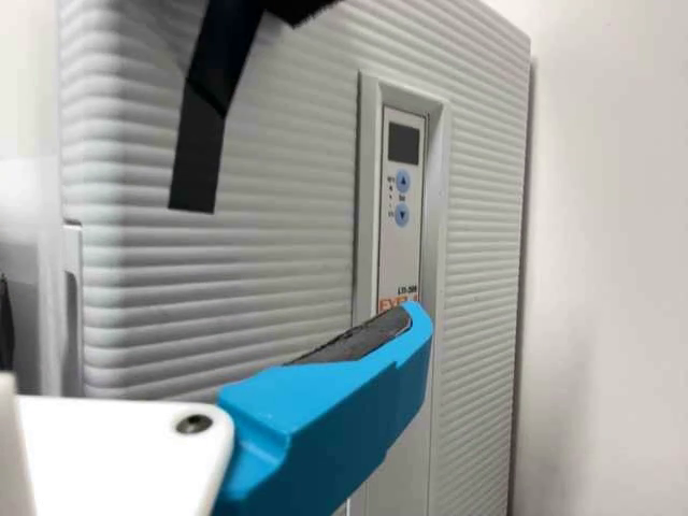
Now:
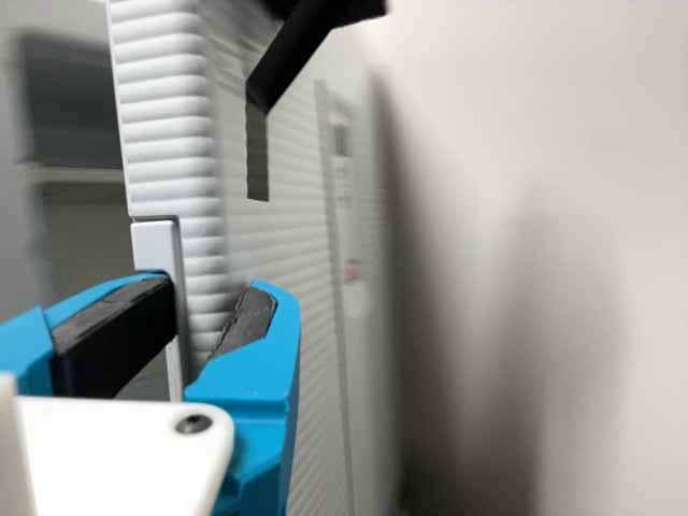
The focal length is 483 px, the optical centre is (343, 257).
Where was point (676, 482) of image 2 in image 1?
out of view
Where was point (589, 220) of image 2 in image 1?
out of view
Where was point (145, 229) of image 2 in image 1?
moved
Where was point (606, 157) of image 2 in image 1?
out of view
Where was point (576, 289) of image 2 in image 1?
out of view
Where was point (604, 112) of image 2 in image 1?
out of view
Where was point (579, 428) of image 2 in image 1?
out of view
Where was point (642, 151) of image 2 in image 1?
out of view
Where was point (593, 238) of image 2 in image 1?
out of view
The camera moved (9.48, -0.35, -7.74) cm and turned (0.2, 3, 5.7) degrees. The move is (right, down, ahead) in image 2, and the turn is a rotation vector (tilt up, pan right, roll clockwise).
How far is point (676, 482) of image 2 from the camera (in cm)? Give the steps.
In image 1: out of view, so can't triangulate
Estimated depth ≈ 40.5 cm
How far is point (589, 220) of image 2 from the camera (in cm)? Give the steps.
In image 1: out of view, so can't triangulate
Estimated depth ≈ 41.4 cm
